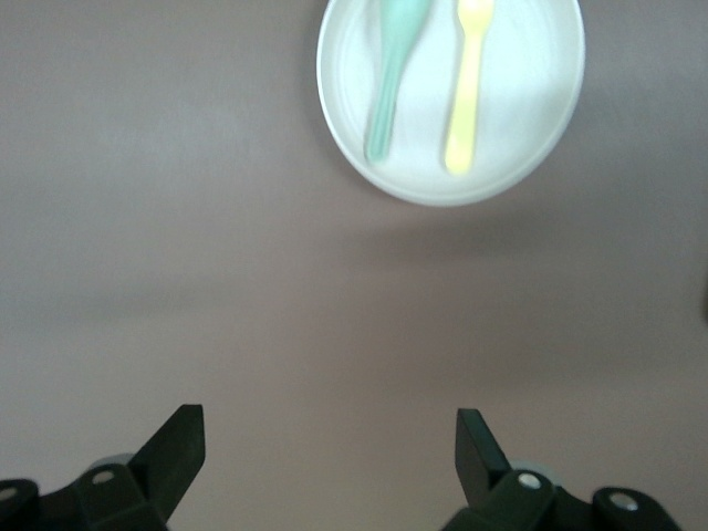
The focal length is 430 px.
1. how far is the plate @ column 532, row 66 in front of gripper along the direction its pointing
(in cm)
19.4
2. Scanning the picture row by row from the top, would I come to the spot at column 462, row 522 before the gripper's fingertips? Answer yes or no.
no
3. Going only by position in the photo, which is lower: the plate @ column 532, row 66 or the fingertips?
the fingertips
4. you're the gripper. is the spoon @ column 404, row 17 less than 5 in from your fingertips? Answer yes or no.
no
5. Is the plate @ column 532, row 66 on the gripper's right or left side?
right
